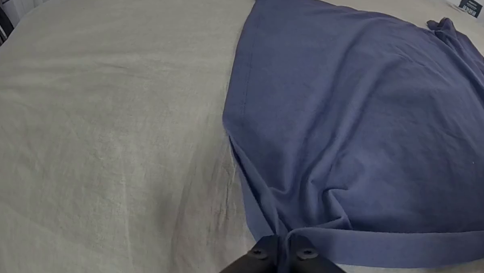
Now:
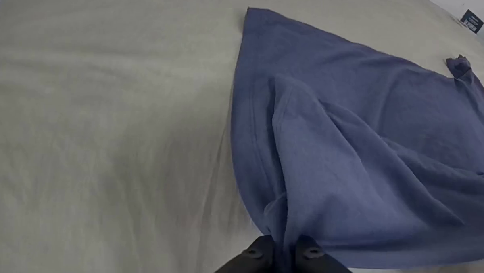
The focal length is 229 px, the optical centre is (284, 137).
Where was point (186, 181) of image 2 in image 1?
[179, 142]
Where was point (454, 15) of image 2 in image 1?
[451, 2]
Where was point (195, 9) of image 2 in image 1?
[191, 13]
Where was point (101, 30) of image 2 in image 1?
[110, 36]
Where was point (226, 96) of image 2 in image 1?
[218, 74]
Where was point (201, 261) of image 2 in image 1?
[188, 211]
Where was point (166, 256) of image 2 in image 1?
[155, 207]
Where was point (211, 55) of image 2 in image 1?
[205, 45]
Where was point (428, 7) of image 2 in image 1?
out of view
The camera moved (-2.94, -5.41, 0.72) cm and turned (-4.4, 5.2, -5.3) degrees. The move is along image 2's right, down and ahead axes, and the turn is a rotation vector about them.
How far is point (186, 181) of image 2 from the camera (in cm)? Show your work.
Same point in image 1: (179, 142)
Lens distortion: too large to triangulate
Depth by eye ~ 16.9 cm
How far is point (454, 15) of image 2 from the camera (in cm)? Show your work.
Same point in image 1: (451, 2)
Lens distortion: too large to triangulate
Depth by eye ~ 91.3 cm
